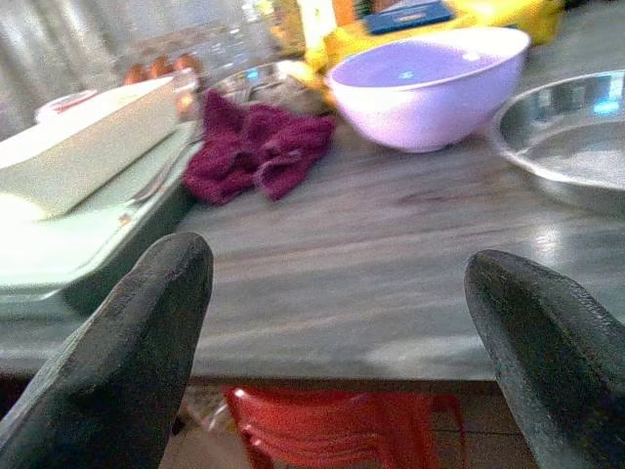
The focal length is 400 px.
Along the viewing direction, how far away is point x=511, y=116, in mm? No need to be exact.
The camera is 244 millimeters from point x=511, y=116.
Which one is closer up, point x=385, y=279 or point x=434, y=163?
Looks like point x=385, y=279.
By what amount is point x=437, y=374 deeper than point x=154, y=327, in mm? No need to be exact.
Point x=437, y=374 is 87 millimeters farther back.
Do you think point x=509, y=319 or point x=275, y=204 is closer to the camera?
That's point x=509, y=319.
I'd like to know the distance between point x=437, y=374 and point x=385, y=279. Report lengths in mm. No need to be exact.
approx 55 millimeters
